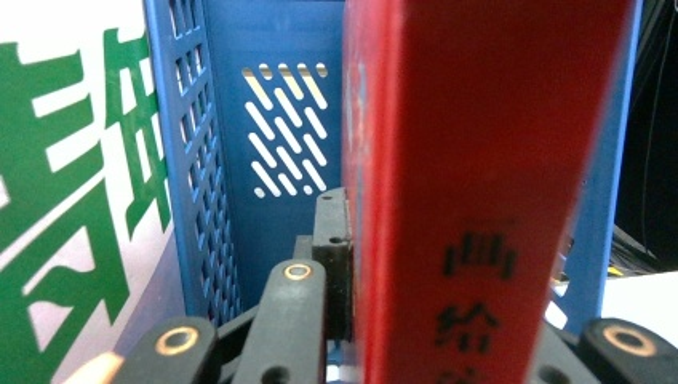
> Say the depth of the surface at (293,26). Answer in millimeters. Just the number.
189
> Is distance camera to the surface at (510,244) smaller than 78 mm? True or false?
True
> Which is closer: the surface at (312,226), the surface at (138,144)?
surface at (138,144)
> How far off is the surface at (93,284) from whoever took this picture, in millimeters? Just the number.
67
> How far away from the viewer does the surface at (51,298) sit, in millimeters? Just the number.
56
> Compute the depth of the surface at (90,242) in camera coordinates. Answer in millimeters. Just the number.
67
